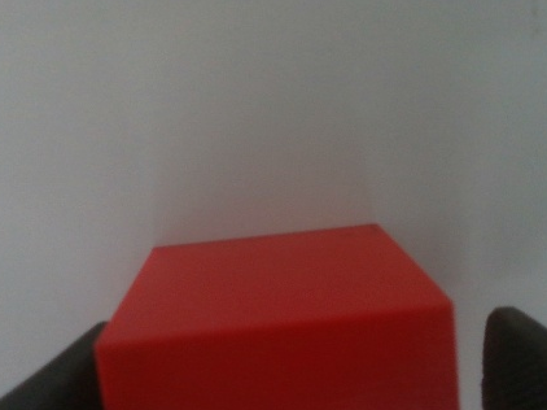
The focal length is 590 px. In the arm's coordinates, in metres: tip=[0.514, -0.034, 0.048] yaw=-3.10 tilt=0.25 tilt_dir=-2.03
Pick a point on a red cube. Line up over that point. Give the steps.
Red cube: at (275, 343)
Spot straight below the gripper: (313, 364)
Gap right in the image ≈ -0.008 m
Gap up in the image ≈ 0.014 m
Image right, in the arm's axes = (cos(yaw), sin(yaw)) = (cos(-3.10), sin(-3.10)) = (-0.999, -0.042)
Image up, in the arm's axes = (-sin(yaw), cos(yaw)) = (0.042, -0.999)
Move = gap right × image right + gap up × image up = -0.008 × (-0.999, -0.042) + 0.014 × (0.042, -0.999) = (0.009, -0.014) m
Target = tip + move = (0.514, -0.034) + (0.009, -0.014) = (0.523, -0.048) m
Length of the move = √(0.009² + (-0.014)²) = 0.017 m
Already lined up (within 0.02 m)? 0.017 < 0.02, so yes
